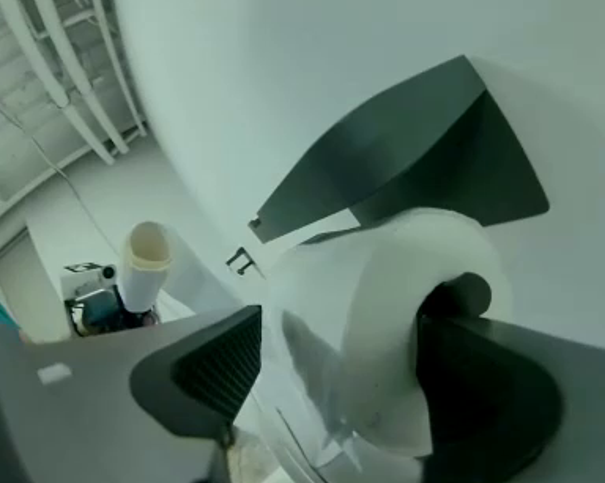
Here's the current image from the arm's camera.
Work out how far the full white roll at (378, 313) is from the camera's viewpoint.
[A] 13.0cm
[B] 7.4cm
B
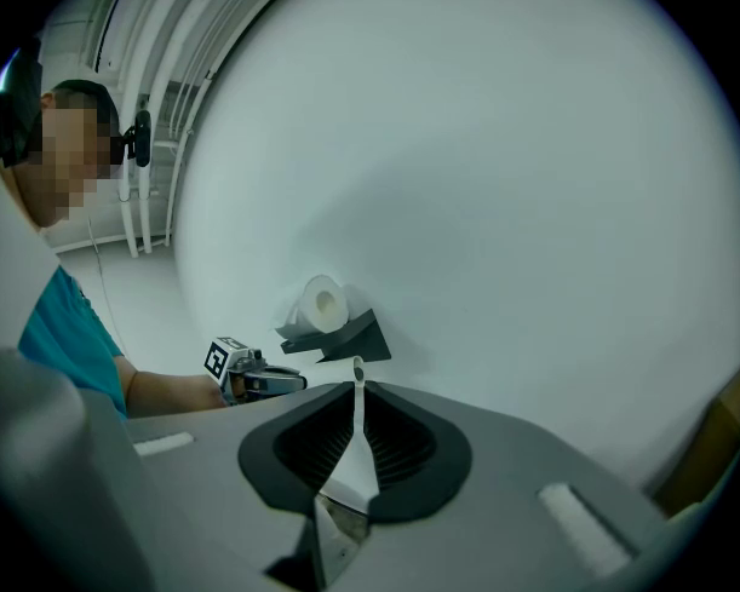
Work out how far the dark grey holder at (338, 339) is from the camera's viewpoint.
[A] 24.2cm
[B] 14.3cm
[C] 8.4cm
A
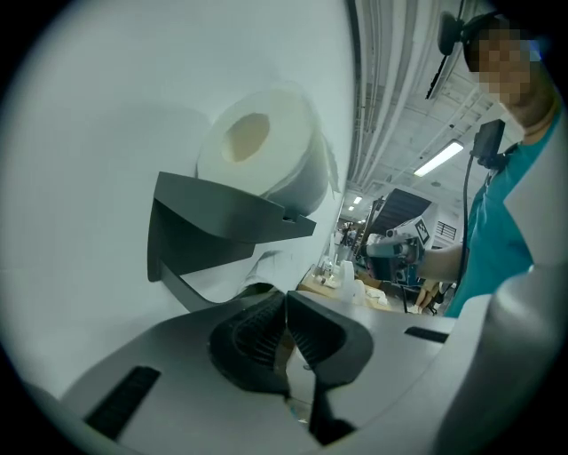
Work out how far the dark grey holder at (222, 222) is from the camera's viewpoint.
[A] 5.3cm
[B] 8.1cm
A
